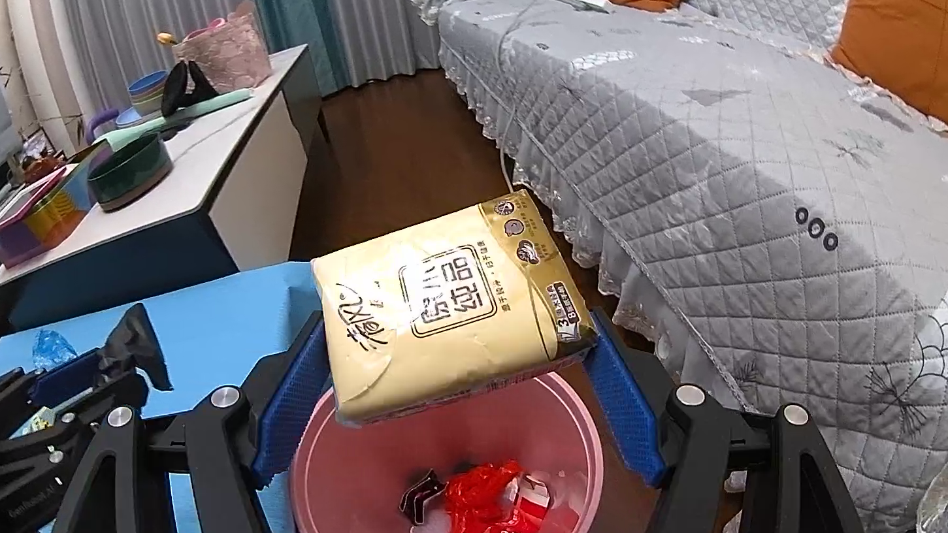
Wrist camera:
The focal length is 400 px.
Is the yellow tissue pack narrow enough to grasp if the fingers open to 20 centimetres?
yes
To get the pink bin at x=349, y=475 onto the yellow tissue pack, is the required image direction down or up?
up
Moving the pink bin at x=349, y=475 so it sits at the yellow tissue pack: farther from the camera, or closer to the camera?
closer
